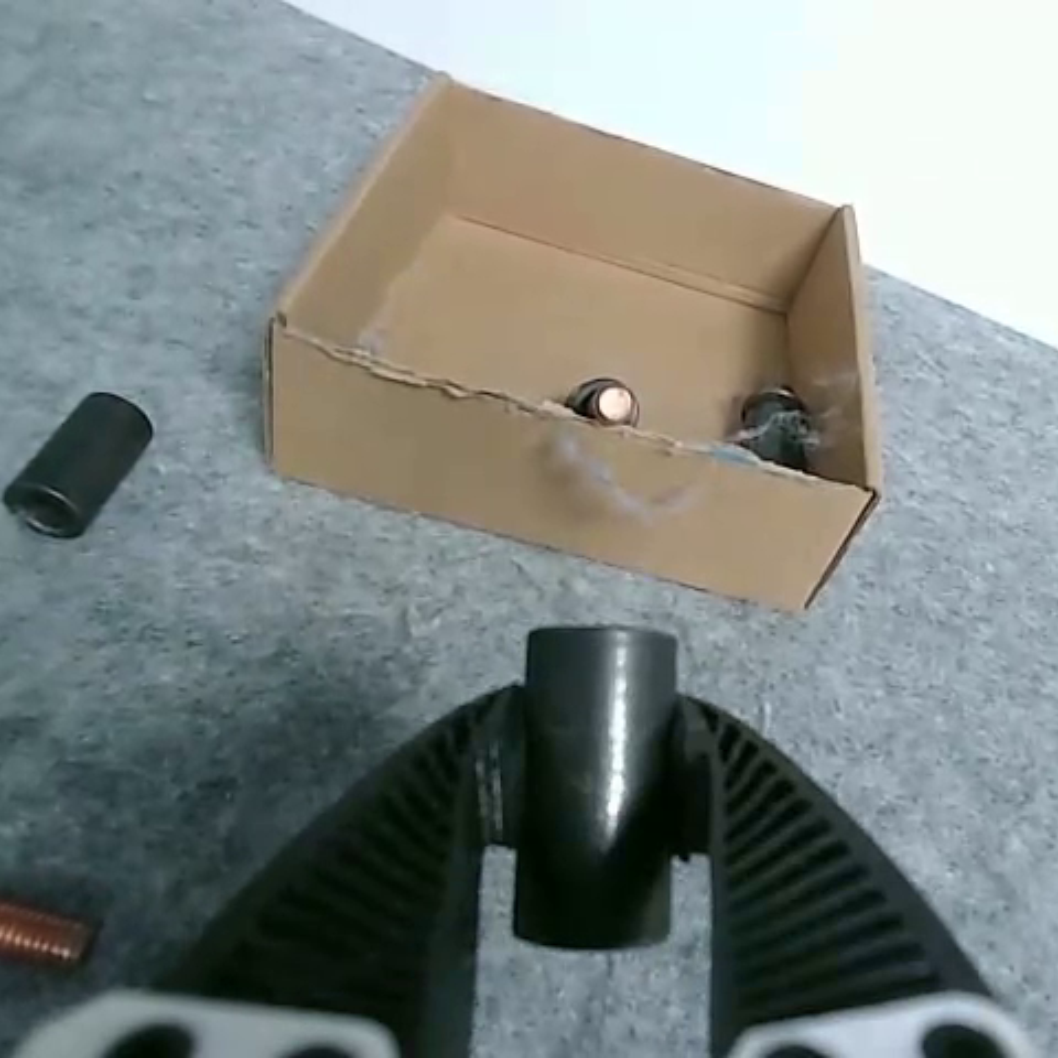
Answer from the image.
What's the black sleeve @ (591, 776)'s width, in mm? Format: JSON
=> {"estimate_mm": 22}
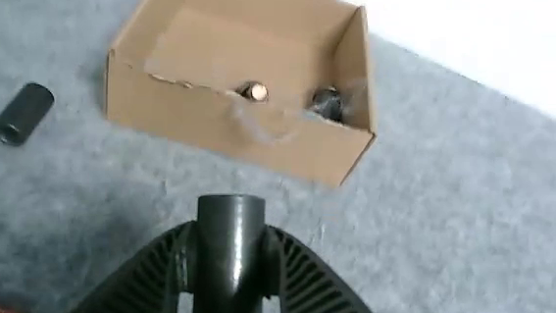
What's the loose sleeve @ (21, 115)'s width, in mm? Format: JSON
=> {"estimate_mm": 18}
